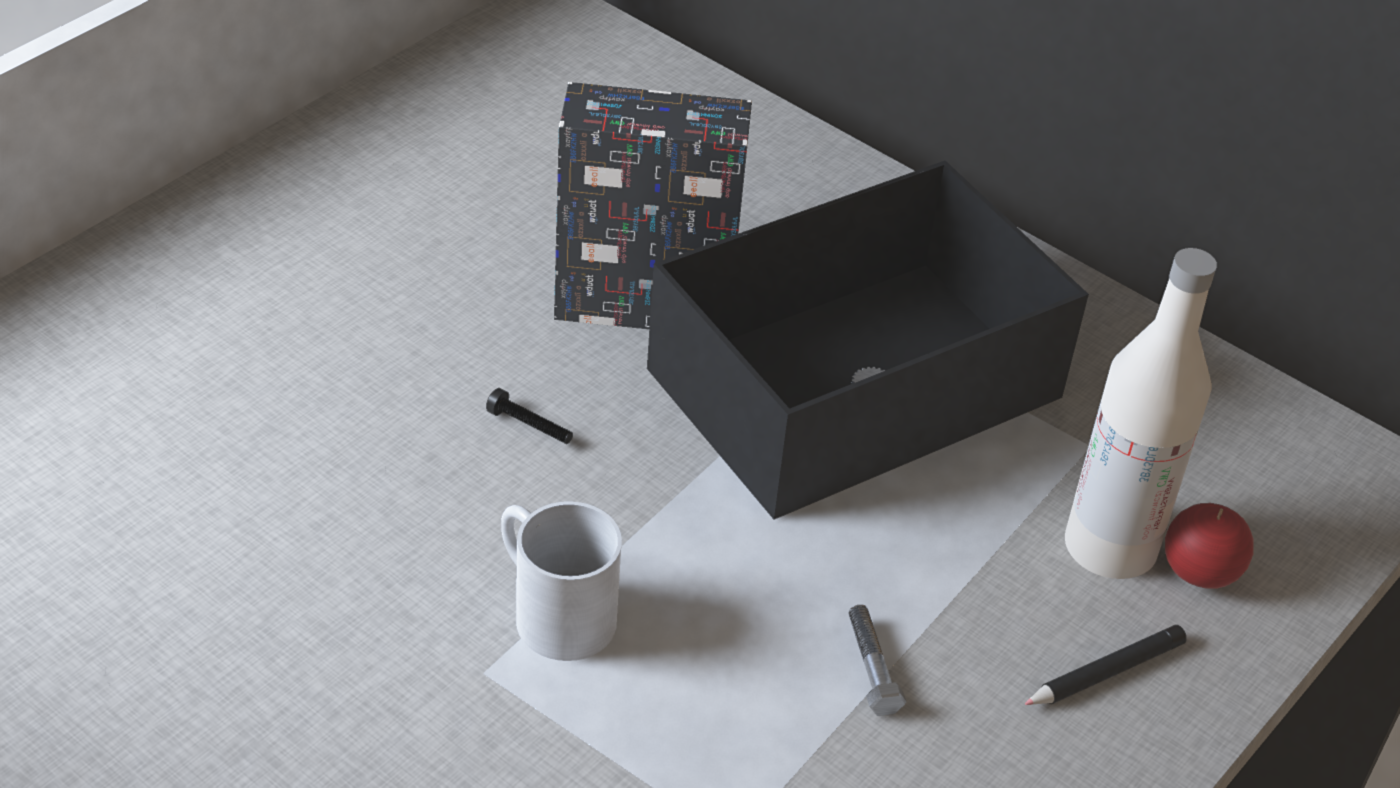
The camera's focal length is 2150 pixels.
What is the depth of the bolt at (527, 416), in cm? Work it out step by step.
Real size ≈ 8.0 cm
Edges: (488, 397), (571, 438)
Size in the image = √((571 − 488)² + (438 − 397)²) = 93 px
Distance = focal length × real size ÷ size in the image = 2150 × 8.0 ÷ 93 = 184.9 cm
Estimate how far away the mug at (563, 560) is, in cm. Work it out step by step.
Real size ≈ 11.9 cm
Edges: (559, 502), (570, 660)
Size in the image = √((570 − 559)² + (660 − 502)²) = 158 px
Distance = focal length × real size ÷ size in the image = 2150 × 11.9 ÷ 158 = 161.9 cm
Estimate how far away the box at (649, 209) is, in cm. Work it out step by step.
Real size ≈ 15.3 cm
Edges: (557, 200), (739, 218)
Size in the image = √((739 − 557)² + (218 − 200)²) = 183 px
Distance = focal length × real size ÷ size in the image = 2150 × 15.3 ÷ 183 = 179.8 cm
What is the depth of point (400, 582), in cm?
166.3
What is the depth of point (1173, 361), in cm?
157.1
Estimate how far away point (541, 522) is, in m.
1.608
